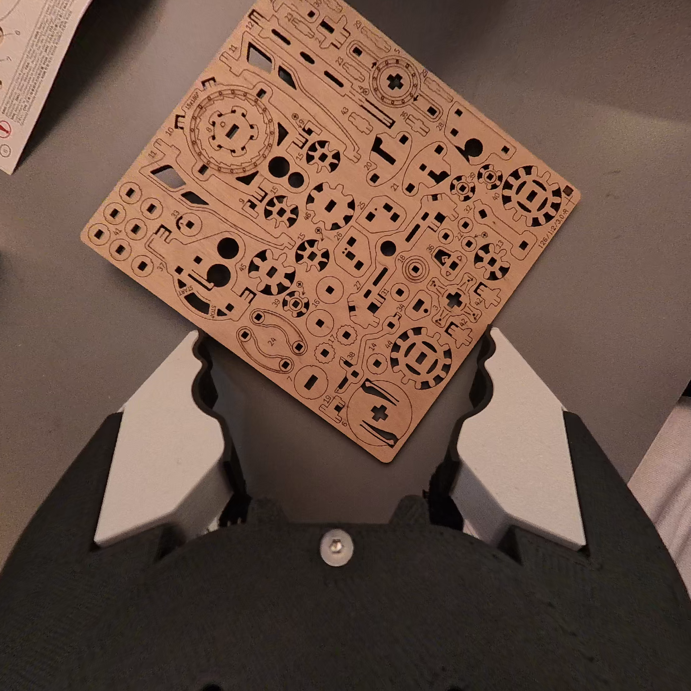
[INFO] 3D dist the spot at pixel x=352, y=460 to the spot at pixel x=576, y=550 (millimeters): 97
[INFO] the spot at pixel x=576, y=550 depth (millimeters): 53
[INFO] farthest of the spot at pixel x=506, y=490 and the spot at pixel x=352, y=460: spot at pixel x=352, y=460
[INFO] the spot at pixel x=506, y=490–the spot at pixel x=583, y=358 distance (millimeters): 116
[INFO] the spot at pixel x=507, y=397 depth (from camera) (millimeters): 86
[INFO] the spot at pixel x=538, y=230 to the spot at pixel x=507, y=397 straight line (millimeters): 105
